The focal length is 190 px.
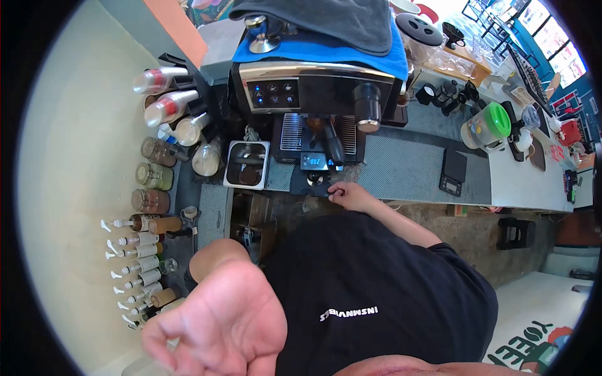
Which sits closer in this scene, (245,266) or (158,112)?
(245,266)

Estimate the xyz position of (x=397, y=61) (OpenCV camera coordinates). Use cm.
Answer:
(13.5, -20.3, 24.3)

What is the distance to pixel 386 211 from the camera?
0.489m

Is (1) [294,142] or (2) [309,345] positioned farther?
(1) [294,142]

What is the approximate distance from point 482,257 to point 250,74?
2.157 meters

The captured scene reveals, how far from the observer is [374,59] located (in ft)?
0.803

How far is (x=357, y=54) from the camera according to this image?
25.0 centimetres

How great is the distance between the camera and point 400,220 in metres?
0.459

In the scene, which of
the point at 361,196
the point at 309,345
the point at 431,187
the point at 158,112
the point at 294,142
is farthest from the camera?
the point at 431,187

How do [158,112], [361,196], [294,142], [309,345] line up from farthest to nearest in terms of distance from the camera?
[294,142]
[361,196]
[158,112]
[309,345]

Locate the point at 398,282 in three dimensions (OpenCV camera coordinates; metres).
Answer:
(0.115, 0.130, 0.219)

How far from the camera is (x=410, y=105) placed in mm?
728

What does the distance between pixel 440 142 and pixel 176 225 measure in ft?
3.959

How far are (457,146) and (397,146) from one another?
0.342 metres

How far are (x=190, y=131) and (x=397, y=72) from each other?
60.8cm

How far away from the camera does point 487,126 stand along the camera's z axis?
20.87 inches

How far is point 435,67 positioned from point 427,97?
17.2 cm

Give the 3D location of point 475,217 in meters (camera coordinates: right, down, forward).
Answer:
(1.713, 0.328, 1.478)

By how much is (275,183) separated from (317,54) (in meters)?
0.550

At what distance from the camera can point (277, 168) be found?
0.749m

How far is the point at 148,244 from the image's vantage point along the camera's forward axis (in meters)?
0.607

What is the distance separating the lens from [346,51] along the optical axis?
9.95 inches

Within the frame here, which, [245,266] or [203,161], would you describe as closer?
[245,266]
